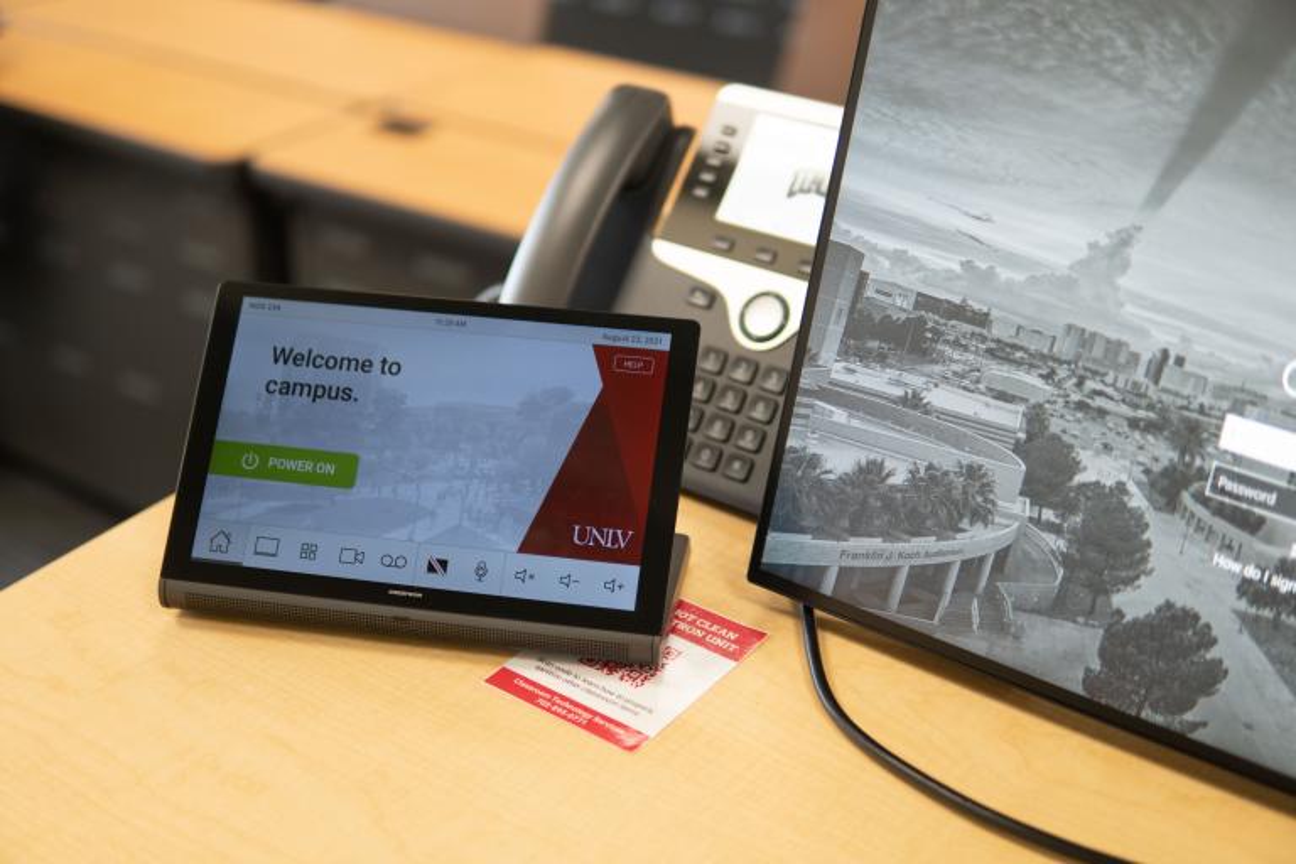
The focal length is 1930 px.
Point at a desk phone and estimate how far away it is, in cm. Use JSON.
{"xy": [694, 253], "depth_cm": 105.6}
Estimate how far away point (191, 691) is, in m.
0.869
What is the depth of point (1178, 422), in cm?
84.4
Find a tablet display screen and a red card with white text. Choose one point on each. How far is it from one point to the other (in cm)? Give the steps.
Tablet display screen: at (434, 453), depth ~ 90.3 cm
Red card with white text: at (631, 685), depth ~ 89.5 cm
Gap in the image plane ~ 14.2 cm
Depth gap = 90.3 - 89.5 = 0.8 cm
Distance = sqrt(gap in the image plane**2 + depth gap**2) = sqrt(14.2**2 + 0.8**2) = 14.2 cm
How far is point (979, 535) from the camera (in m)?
0.891
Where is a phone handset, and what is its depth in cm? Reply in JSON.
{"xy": [599, 205], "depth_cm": 107.4}
